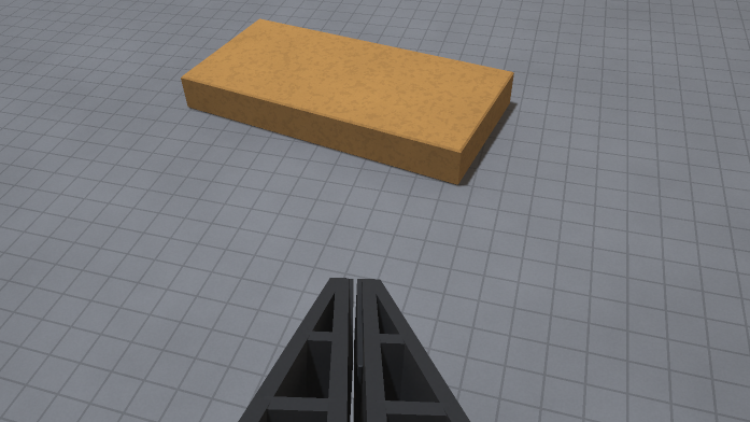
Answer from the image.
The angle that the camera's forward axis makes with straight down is 48°.
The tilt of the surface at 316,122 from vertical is 0°.
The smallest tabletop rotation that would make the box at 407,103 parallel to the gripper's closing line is 27°.
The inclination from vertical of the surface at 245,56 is 90°.
